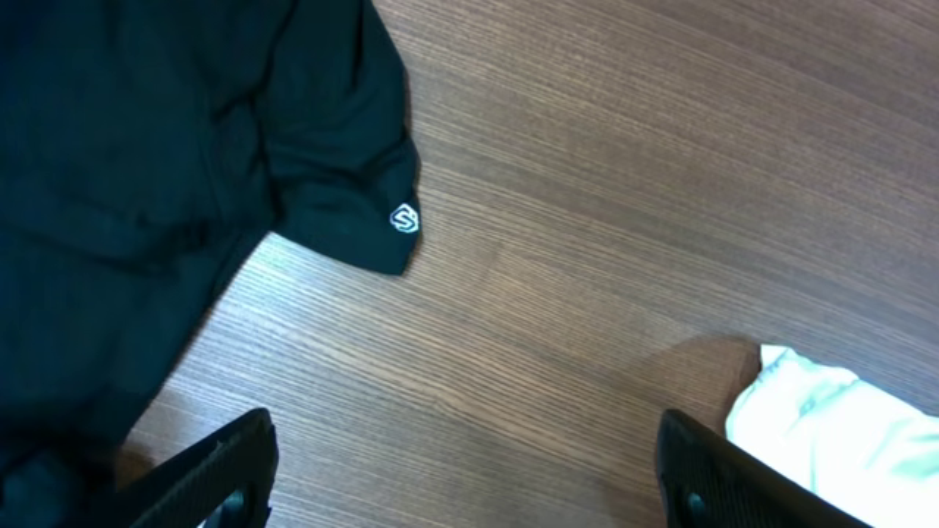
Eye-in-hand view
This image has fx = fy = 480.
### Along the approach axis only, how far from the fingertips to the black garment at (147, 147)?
The black garment at (147, 147): 16.9 centimeters.

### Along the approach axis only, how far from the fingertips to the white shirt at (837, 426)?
The white shirt at (837, 426): 14.5 centimeters.

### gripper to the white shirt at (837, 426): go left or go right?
Right!

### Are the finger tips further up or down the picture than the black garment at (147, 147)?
The finger tips are further down in the picture.

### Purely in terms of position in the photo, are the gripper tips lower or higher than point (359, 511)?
The gripper tips are higher in the photo.

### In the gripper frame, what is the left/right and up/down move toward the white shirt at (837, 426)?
Move the gripper 22.5 centimeters right and 14.3 centimeters down.

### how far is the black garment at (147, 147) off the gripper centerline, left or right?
Something like 16.3 centimeters left.

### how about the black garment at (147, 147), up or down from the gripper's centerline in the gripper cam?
Nudge it up.

